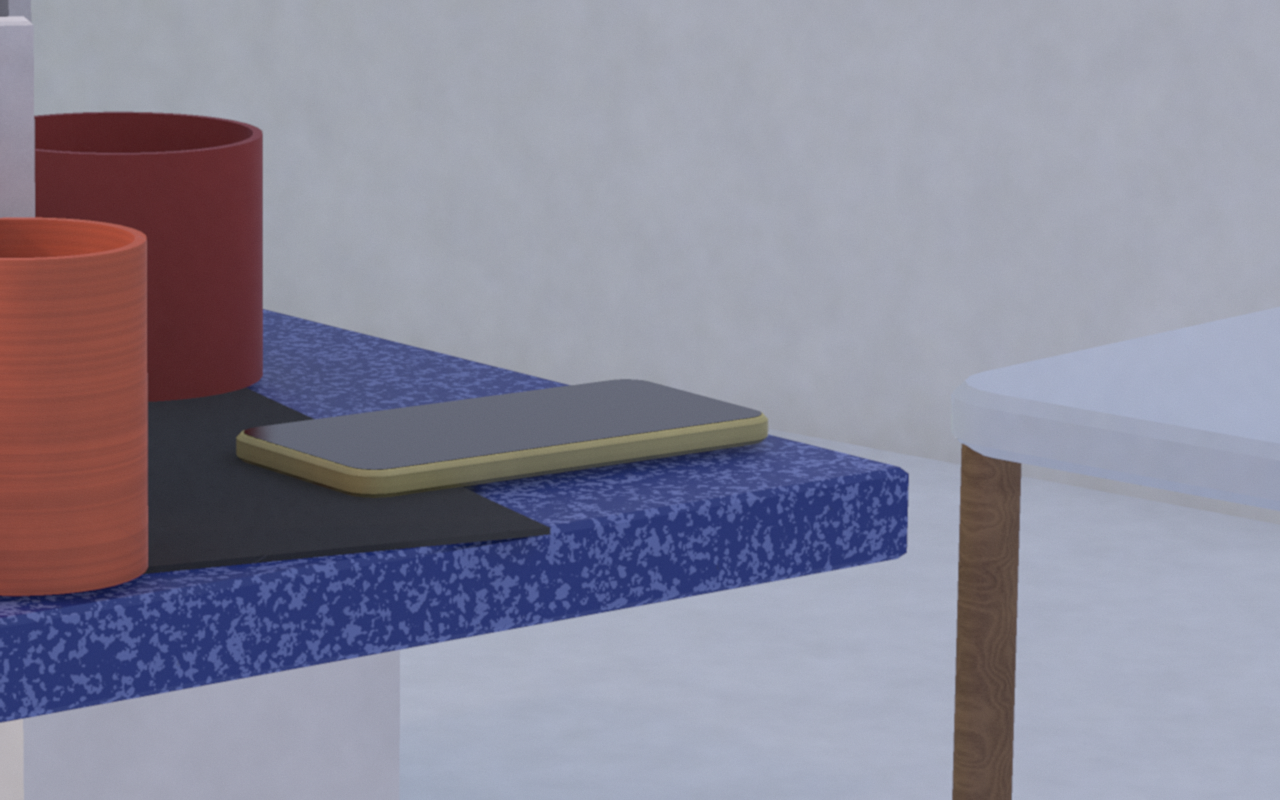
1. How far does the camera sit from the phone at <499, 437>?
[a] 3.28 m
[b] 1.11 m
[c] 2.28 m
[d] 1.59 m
d
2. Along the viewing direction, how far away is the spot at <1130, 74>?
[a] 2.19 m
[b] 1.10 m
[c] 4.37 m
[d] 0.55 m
c
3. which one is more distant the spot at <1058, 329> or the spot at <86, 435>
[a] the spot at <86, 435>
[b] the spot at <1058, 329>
b
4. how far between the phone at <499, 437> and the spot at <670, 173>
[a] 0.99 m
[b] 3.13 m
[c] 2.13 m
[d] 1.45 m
b
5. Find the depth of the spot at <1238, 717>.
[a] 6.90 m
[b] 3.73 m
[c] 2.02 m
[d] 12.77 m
b
